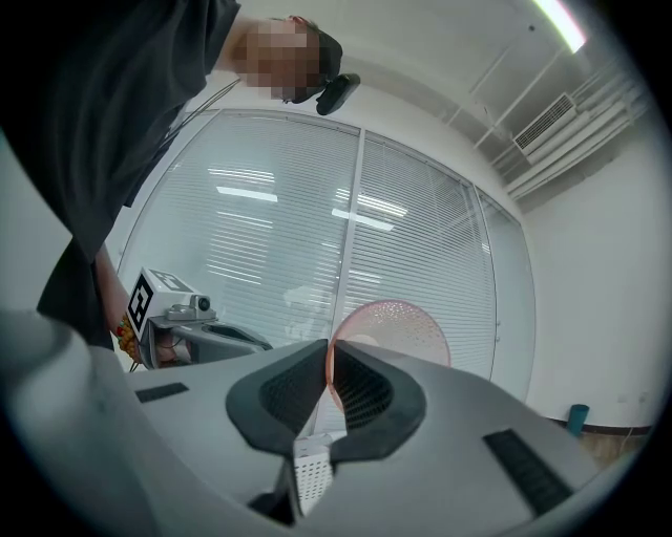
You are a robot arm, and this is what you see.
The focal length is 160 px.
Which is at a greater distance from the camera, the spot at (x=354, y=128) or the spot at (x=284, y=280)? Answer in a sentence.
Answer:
Between the spot at (x=354, y=128) and the spot at (x=284, y=280), the more distant from the lens is the spot at (x=354, y=128).
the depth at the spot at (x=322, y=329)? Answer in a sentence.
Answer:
The distance from the camera to the spot at (x=322, y=329) is 59.1cm.
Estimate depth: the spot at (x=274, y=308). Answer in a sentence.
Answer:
In this image, the depth of the spot at (x=274, y=308) is roughly 57.6cm.
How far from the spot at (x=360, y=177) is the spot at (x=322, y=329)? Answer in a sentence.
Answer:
The Euclidean distance from the spot at (x=322, y=329) to the spot at (x=360, y=177) measures 78.8cm.
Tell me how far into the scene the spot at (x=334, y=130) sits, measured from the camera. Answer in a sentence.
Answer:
From where the picture was taken, the spot at (x=334, y=130) is about 88.1cm away.
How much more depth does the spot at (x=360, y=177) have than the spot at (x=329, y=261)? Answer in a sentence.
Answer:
Compared with the spot at (x=329, y=261), the spot at (x=360, y=177) is farther from the lens by 14.1cm.
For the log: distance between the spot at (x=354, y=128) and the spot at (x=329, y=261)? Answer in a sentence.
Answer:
The Euclidean distance from the spot at (x=354, y=128) to the spot at (x=329, y=261) measures 100.1cm.
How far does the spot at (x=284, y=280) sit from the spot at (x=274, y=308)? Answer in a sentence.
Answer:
The direct distance between the spot at (x=274, y=308) and the spot at (x=284, y=280) works out to 11.6cm.
